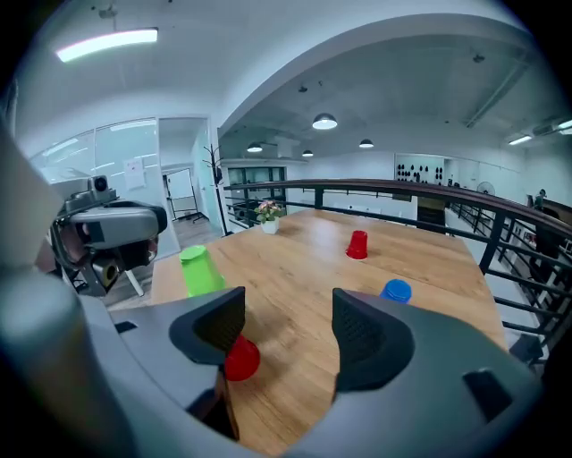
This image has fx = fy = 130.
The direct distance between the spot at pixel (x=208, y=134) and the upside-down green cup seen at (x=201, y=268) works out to 2.7 metres.
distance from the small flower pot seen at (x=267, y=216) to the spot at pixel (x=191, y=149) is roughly 5.0 metres
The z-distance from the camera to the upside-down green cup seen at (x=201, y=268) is 0.2 metres.
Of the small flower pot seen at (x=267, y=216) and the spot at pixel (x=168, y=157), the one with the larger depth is the spot at pixel (x=168, y=157).
